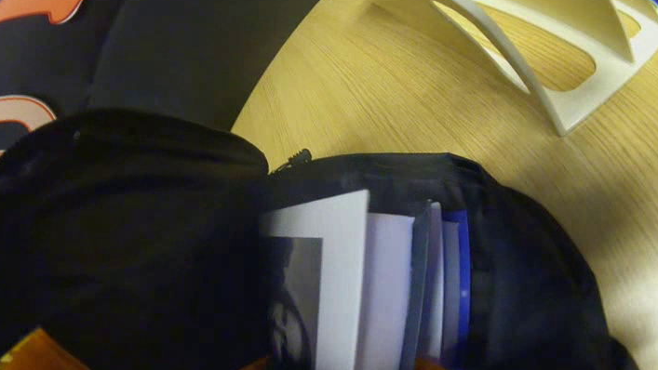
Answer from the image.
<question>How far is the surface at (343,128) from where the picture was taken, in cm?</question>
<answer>It's roughly 29.6 centimetres from the lens.</answer>
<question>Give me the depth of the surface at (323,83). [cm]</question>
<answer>I'd estimate 35.1 centimetres.</answer>
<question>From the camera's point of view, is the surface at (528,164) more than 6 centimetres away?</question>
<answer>yes</answer>
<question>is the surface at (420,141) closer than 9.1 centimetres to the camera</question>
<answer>no</answer>
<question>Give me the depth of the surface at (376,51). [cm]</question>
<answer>Approximately 28.0 centimetres.</answer>
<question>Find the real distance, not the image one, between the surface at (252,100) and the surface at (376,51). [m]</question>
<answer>Somewhere around 0.337 metres.</answer>
